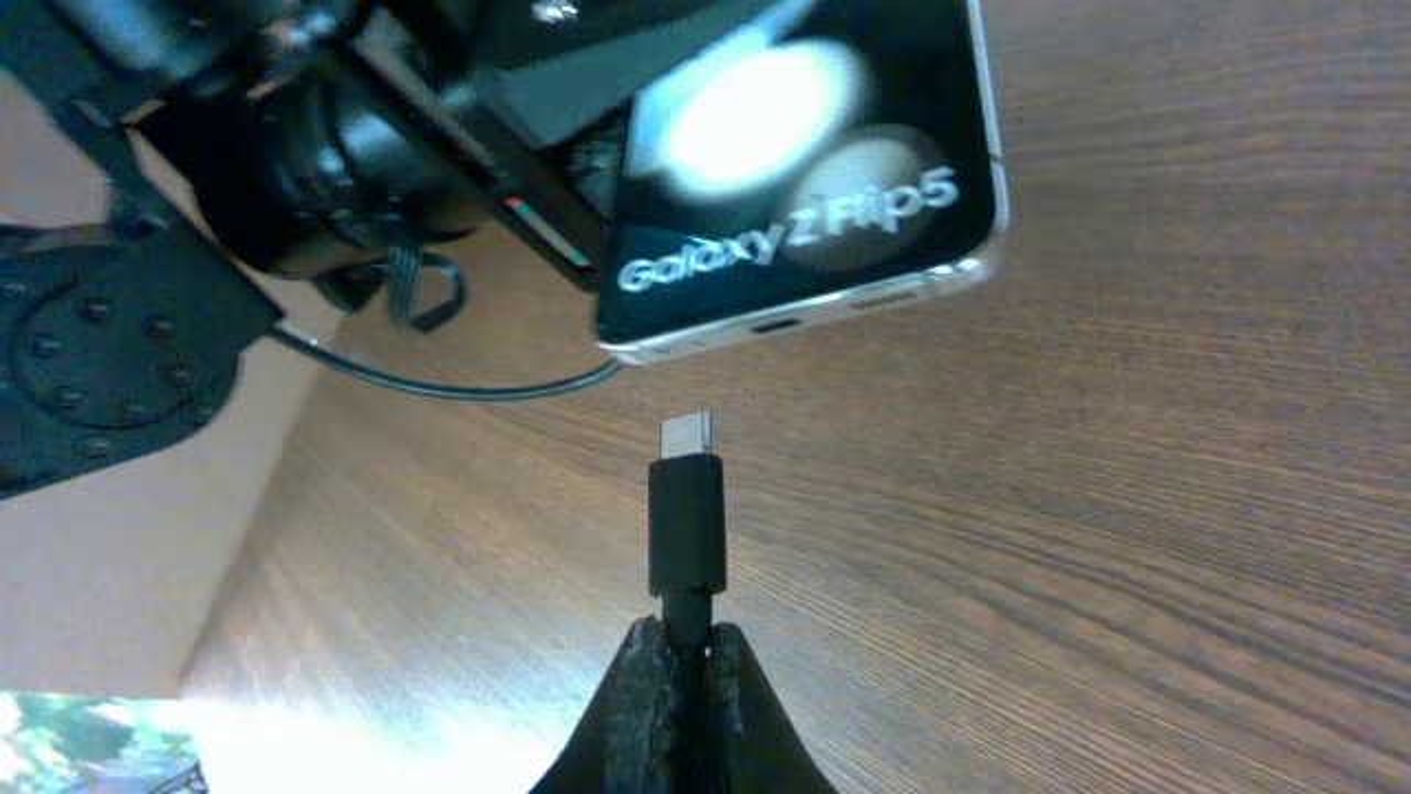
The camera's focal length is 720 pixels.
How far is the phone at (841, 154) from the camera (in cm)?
12.6
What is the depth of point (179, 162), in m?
0.208
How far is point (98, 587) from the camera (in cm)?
74.5
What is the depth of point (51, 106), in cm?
17.6
